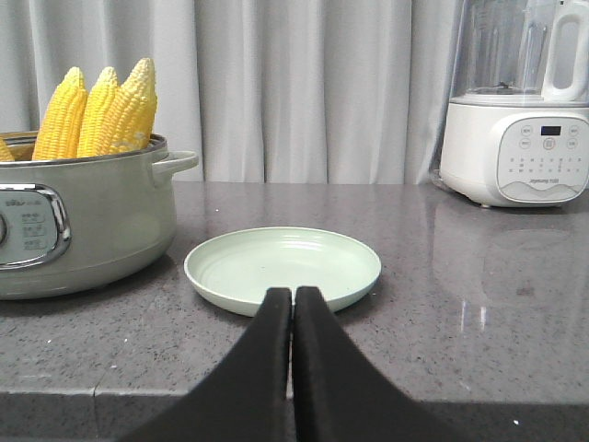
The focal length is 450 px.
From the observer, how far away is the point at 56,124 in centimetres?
53.5

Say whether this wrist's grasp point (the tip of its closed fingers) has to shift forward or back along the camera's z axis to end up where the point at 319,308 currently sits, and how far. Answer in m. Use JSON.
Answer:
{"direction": "back", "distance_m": 0.018}

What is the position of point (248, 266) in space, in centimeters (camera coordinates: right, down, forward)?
(-5.1, 6.5, 49.4)

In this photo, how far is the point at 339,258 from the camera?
0.502m

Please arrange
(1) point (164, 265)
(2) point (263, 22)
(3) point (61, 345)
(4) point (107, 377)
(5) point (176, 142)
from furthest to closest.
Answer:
1. (5) point (176, 142)
2. (2) point (263, 22)
3. (1) point (164, 265)
4. (3) point (61, 345)
5. (4) point (107, 377)

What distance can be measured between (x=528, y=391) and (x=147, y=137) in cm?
40.0

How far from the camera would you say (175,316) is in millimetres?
409

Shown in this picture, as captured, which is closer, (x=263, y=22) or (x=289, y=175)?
(x=263, y=22)

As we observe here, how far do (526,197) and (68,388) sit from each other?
2.167 ft

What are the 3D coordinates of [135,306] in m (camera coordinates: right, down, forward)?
(-0.148, 0.092, 0.426)

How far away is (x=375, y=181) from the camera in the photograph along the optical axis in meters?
0.923

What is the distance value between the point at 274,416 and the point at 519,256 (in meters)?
0.567

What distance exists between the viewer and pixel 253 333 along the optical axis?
9.1 cm

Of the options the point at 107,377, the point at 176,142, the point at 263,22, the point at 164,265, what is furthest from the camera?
the point at 176,142

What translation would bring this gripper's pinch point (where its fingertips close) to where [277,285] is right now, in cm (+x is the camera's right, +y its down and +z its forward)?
(-1.8, 4.9, 33.4)

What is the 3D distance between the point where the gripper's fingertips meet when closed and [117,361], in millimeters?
276

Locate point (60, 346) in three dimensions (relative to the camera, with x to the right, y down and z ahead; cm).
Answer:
(-18.6, 11.1, 36.4)

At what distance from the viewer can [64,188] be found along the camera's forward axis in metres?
0.393

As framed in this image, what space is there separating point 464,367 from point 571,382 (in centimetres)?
7.3

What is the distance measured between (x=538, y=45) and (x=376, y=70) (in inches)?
10.64

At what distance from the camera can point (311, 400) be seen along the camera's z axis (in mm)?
72

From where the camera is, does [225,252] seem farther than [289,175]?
No

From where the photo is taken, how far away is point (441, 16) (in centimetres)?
83.9

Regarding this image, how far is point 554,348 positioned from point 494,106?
44.2 centimetres

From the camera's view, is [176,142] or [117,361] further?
[176,142]

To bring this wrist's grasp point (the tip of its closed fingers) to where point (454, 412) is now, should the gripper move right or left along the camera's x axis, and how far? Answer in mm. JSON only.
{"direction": "right", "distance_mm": 108}

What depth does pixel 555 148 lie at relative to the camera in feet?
2.254
